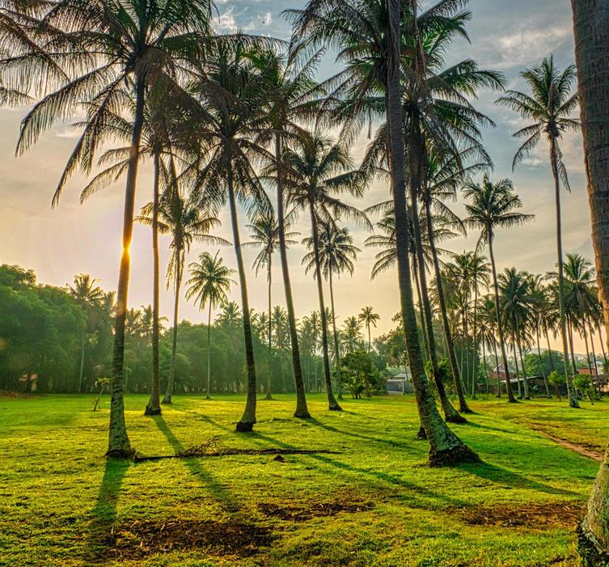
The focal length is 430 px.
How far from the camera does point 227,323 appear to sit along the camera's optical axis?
216 feet

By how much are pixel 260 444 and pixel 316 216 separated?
14.2 meters

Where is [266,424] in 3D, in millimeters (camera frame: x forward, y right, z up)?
(14950, -1287, -4767)

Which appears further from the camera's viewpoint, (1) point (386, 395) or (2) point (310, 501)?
(1) point (386, 395)

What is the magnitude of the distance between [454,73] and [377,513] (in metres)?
14.8

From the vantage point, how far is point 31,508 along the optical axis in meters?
5.62

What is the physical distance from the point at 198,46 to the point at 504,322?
42.2 m

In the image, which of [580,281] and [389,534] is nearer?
[389,534]

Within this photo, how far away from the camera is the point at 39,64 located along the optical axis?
10806 millimetres

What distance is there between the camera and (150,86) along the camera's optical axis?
999cm

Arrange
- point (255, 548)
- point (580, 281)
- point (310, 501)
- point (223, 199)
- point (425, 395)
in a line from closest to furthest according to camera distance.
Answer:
point (255, 548) → point (310, 501) → point (425, 395) → point (223, 199) → point (580, 281)

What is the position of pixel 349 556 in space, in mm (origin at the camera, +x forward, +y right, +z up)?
(4080, 421, -2513)

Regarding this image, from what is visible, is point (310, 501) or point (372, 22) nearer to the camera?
point (310, 501)

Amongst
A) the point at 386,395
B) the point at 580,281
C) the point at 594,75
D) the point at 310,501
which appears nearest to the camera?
the point at 594,75

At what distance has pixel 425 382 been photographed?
27.9 feet

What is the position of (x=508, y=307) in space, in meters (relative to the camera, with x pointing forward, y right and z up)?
(41.97, 19.91, -2.29)

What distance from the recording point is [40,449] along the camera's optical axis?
9.96 metres

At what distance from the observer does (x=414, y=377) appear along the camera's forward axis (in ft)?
27.7

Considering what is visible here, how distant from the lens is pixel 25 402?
97.7ft

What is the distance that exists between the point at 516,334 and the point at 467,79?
33.2 m

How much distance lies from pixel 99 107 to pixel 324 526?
1085cm

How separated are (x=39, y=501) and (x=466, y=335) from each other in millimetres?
48834

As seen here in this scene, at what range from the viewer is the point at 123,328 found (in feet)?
30.3
